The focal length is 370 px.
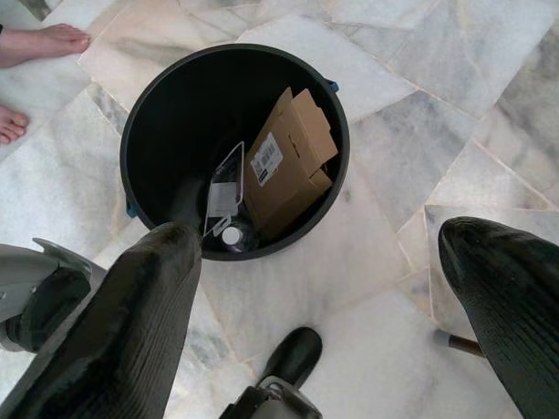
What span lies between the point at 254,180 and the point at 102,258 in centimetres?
35.9

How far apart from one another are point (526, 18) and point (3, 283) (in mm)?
1025

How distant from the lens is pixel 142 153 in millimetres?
519

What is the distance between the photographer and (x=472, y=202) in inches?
28.74

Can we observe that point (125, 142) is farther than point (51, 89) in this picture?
No

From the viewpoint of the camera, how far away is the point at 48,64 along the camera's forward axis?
0.882 metres

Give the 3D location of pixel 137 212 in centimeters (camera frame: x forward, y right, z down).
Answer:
(47.3, -18.4, 0.4)

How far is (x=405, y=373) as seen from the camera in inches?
26.40

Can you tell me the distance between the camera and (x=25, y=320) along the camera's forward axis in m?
0.315

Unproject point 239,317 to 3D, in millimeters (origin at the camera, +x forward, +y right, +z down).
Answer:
(702, -78, 204)

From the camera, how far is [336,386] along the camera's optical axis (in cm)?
67.1

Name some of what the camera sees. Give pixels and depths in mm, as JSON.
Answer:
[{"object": "folded brown cardboard box", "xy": [287, 166], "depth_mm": 557}, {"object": "flat white packet", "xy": [223, 189], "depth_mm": 752}]

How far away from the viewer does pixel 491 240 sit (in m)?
0.079

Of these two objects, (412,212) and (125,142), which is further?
(412,212)

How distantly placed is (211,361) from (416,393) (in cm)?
37.6

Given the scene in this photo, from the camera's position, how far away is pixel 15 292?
1.009 ft

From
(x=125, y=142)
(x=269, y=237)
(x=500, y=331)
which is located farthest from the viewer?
(x=269, y=237)

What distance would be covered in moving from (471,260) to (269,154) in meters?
0.527
